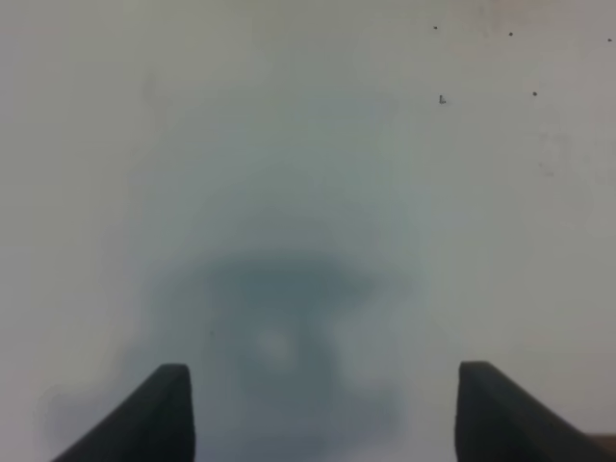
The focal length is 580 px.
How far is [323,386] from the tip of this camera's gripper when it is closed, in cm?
22.6

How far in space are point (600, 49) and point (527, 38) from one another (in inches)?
2.12

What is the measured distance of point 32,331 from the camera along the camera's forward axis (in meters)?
0.346

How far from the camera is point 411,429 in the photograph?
334mm

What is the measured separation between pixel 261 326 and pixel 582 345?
0.196 meters

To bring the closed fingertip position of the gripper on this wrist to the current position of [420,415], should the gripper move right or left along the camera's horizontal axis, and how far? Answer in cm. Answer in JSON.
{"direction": "right", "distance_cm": 5.8}

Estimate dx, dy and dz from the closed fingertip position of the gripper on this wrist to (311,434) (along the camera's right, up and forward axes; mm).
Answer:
(-4, -82, 207)

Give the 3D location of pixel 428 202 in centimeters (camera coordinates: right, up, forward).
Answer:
(7.7, 2.1, 38.8)

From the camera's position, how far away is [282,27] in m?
0.433

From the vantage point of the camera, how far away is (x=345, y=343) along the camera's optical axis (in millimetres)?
352

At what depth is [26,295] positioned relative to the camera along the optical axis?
354 millimetres

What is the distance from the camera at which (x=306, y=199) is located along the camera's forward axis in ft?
1.264

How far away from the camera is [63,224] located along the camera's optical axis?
0.371 m

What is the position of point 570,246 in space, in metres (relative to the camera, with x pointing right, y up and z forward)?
(0.167, -0.008, 0.382)

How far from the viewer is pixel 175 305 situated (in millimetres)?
356

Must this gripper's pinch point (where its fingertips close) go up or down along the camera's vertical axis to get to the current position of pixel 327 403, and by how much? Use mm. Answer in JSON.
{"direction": "down", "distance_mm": 67}

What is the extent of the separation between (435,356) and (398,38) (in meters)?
0.234

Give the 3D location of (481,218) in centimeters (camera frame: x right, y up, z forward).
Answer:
(11.1, 1.0, 38.6)

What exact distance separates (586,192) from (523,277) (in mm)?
78

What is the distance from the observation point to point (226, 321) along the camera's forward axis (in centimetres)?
35.4

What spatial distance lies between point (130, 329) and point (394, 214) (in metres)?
0.180

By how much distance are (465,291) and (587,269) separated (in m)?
0.081
